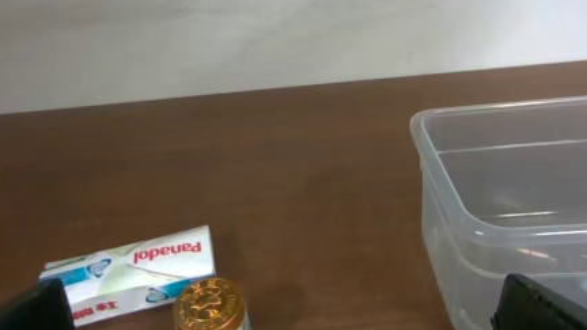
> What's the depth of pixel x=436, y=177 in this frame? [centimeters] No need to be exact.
Somewhere near 25 cm.
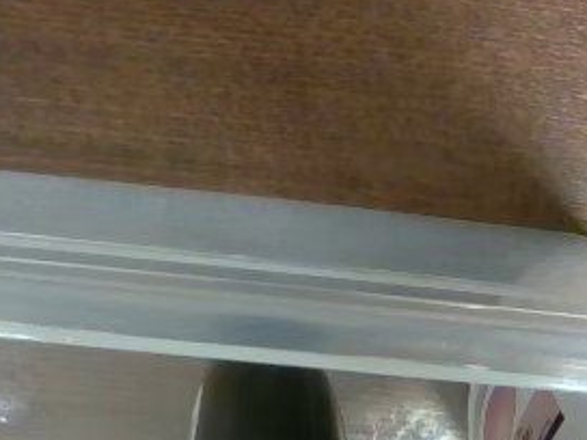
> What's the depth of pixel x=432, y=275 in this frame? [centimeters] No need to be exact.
Somewhere near 16 cm.
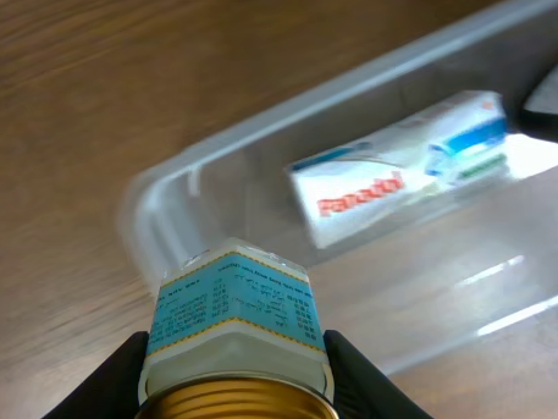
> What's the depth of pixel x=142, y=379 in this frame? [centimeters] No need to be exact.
Somewhere near 8 cm.
